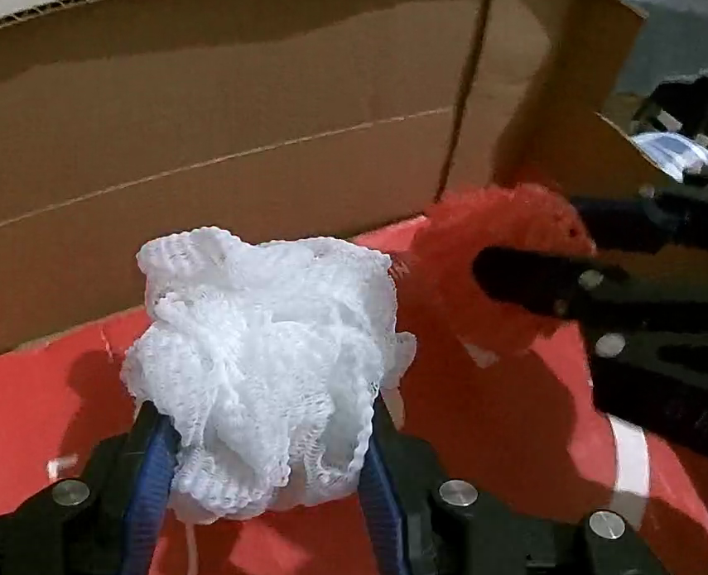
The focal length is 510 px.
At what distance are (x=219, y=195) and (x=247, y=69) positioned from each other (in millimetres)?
52

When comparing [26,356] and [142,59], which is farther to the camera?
[26,356]

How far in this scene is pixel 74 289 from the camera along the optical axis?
176 millimetres

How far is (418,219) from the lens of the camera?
259 mm

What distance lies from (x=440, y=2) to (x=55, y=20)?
128 millimetres

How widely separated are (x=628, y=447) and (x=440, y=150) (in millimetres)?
163

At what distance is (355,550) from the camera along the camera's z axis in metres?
0.161

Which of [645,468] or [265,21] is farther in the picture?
[645,468]

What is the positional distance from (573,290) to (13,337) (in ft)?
0.671

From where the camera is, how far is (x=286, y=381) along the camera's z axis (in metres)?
0.098

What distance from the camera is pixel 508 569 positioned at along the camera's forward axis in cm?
6.2

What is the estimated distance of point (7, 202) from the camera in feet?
0.432

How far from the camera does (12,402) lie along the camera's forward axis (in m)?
0.167

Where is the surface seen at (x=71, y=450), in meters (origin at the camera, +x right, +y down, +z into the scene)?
(-0.102, 0.063, 0.163)

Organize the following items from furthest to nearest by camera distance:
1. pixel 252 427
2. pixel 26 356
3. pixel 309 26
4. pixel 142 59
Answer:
pixel 26 356 → pixel 309 26 → pixel 142 59 → pixel 252 427

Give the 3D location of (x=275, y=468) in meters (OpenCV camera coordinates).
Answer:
(-0.014, 0.035, 0.095)

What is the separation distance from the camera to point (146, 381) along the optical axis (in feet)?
0.303
